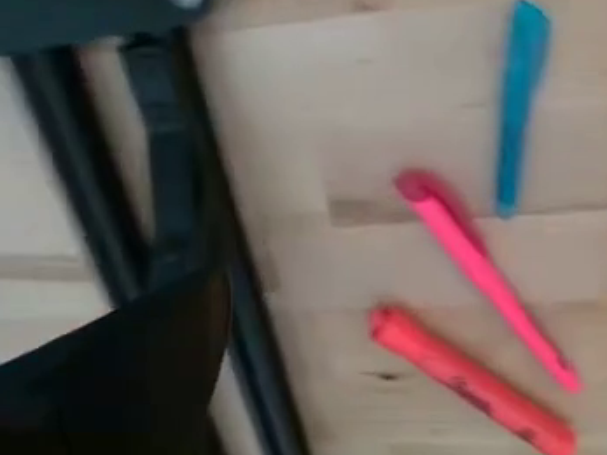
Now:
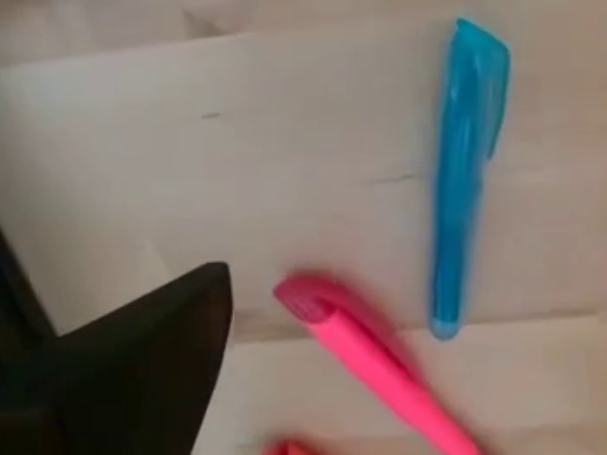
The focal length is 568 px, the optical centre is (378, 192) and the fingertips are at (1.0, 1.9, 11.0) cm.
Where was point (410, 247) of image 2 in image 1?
[484, 154]
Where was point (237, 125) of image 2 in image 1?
[377, 68]
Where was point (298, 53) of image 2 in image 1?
[419, 23]
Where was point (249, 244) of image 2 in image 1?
[377, 149]
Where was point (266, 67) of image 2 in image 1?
[399, 31]
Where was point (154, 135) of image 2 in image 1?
[326, 74]
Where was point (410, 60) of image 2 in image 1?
[488, 27]
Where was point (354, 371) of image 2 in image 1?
[443, 243]
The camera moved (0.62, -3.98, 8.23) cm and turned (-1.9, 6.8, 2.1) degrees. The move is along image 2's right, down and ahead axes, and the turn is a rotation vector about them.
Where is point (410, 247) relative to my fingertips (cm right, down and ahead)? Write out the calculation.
Match in image 1: (484, 154)
Lens distortion: small
Corrected for the turn = (484, 154) rotated by (1.9, -6.8, -2.1) degrees = (414, 133)
Parallax in y = 133 - 247 = -114 px
Pixels from centre = 133 - 192 = -59 px
Depth = (focal length · move down - pixels from centre · move ahead) / parallax = (568 · (-3.98) - (-59) · 8.23) / (-114) = (-2260.64 - (-485.57)) / (-114) = -1775.07 / (-114) = 15.6 cm
Right of the camera = (x - centre x) · depth / focal length = (410 - 378) · 15.6 / 568 = 0.9 cm
Down from the camera = (y - centre y) · depth / focal length = (247 - 192) · 15.6 / 568 = 1.5 cm
Offset = (right, down, depth) - fingertips = (0.9, 1.5, 15.6) - (1.0, 1.9, 11.0) = (-0.1, -0.4, 4.6) cm
Between the fingers? no
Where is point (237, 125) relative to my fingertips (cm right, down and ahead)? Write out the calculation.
Match in image 1: (377, 68)
Lens distortion: small
Corrected for the turn = (377, 68) rotated by (1.9, -6.8, -2.1) degrees = (304, 48)
Parallax in y = 48 - 125 = -77 px
Pixels from centre = 48 - 192 = -144 px
Depth = (focal length · move down - pixels from centre · move ahead) / parallax = (568 · (-3.98) - (-144) · 8.23) / (-77) = (-2260.64 - (-1185.12)) / (-77) = -1075.52 / (-77) = 14.0 cm
Right of the camera = (x - centre x) · depth / focal length = (237 - 378) · 14.0 / 568 = -3.5 cm
Down from the camera = (y - centre y) · depth / focal length = (125 - 192) · 14.0 / 568 = -1.7 cm
Offset = (right, down, depth) - fingertips = (-3.5, -1.7, 14.0) - (1.0, 1.9, 11.0) = (-4.5, -3.6, 3.0) cm
Between the fingers? no
